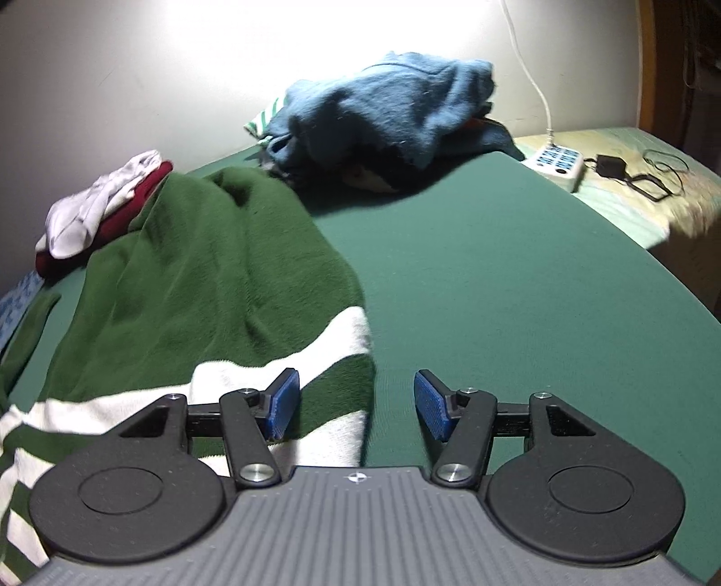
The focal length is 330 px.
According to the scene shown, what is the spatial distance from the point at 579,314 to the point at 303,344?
0.548ft

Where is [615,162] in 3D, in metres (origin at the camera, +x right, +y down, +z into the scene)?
(0.521, -0.269, 0.501)

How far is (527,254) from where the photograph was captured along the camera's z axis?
0.23 metres

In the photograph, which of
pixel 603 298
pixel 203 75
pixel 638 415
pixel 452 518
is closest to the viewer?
pixel 452 518

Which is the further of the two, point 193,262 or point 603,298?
point 193,262

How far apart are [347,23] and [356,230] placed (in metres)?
0.51

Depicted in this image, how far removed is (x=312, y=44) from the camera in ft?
1.69

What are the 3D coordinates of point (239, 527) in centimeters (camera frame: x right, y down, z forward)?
(-1.9, 3.7, 4.2)

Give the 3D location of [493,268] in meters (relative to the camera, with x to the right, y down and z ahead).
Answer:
(0.094, -0.018, 0.223)

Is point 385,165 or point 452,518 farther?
point 385,165

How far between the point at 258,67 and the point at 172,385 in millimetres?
603

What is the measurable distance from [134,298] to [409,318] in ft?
0.82

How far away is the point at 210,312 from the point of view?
0.22 meters

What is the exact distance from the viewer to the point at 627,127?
72.0 centimetres

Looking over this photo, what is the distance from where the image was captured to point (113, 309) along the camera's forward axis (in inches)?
10.60

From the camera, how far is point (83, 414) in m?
0.17

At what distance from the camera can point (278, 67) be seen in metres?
0.53

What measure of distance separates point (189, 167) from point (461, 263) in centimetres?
61.6

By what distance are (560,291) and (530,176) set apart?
0.597 ft

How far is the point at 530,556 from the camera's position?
34 mm

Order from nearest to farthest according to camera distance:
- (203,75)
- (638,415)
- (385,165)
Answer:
(638,415) < (385,165) < (203,75)

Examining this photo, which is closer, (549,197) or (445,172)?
(549,197)

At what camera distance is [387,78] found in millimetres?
293
